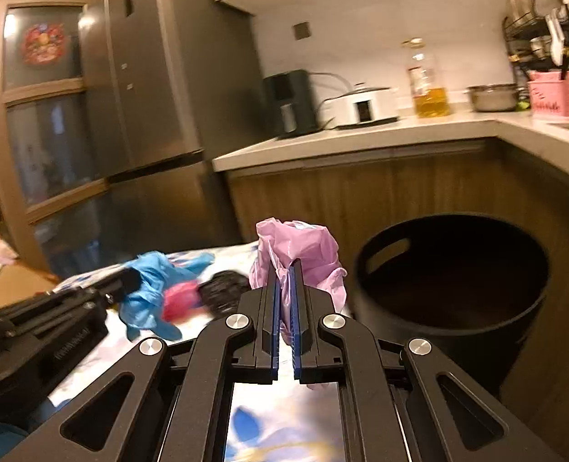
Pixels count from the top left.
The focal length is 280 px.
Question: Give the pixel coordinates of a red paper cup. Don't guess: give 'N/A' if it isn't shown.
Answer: N/A

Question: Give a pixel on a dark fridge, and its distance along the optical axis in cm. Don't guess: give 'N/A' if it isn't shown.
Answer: <169, 106>, 85.2 cm

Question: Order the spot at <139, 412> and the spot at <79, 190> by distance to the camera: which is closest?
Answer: the spot at <139, 412>

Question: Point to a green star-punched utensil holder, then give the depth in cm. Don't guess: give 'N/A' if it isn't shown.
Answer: N/A

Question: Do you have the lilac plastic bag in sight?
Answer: yes

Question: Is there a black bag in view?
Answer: yes

